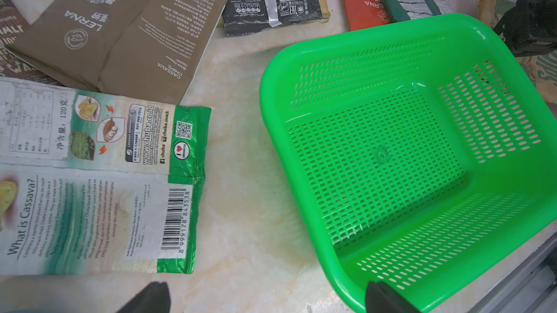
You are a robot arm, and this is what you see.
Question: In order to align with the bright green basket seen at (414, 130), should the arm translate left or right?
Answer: My answer: right.

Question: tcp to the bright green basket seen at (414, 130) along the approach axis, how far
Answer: 0.263 m or so.

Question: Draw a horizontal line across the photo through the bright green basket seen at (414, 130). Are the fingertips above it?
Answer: No.

